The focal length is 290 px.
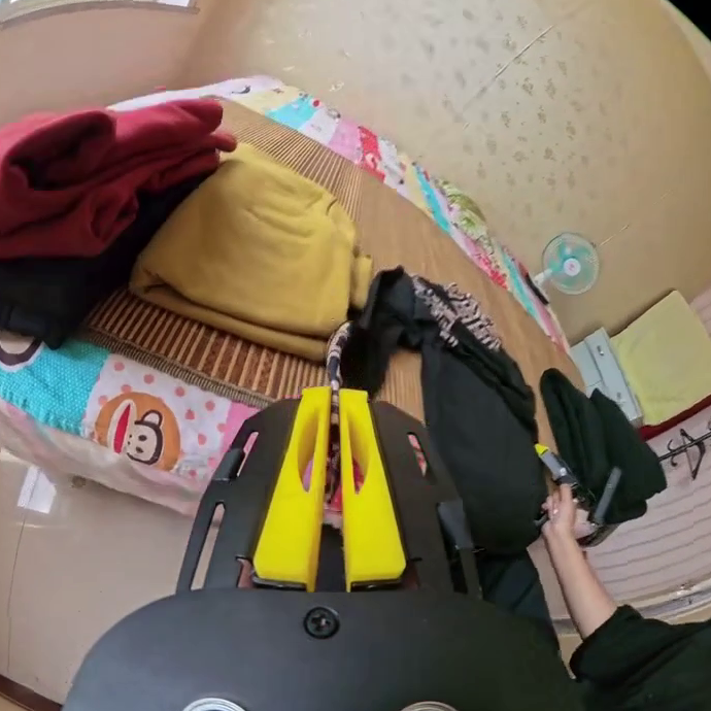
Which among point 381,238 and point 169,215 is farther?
point 381,238

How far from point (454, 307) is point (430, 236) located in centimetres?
36.3

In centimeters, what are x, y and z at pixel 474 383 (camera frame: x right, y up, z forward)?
(23.4, -5.1, 54.4)

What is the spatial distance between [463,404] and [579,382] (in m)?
1.386

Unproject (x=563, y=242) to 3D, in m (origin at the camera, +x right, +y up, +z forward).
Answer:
(1.350, 0.776, 1.578)

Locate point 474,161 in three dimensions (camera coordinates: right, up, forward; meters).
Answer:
(0.741, 1.221, 1.531)

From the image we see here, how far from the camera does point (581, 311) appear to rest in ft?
7.290

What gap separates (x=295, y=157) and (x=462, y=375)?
669mm

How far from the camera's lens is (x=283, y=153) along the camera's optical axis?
0.644m

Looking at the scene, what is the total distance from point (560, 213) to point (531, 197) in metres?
0.268

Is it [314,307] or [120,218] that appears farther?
[314,307]

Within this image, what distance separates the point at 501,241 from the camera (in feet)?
6.267

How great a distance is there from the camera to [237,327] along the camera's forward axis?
0.293 m

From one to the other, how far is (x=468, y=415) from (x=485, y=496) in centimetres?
14.0

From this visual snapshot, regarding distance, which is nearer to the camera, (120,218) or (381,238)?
(120,218)

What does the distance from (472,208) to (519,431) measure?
1411 millimetres

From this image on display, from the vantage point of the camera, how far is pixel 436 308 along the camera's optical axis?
20.56 inches

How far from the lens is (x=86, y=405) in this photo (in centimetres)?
18.1

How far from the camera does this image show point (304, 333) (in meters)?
0.324

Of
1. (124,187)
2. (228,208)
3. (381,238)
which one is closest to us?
(124,187)

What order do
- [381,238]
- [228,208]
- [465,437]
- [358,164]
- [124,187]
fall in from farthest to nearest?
[358,164], [381,238], [465,437], [228,208], [124,187]

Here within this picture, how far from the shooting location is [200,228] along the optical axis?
0.275 metres

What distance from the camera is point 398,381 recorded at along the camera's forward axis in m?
0.422
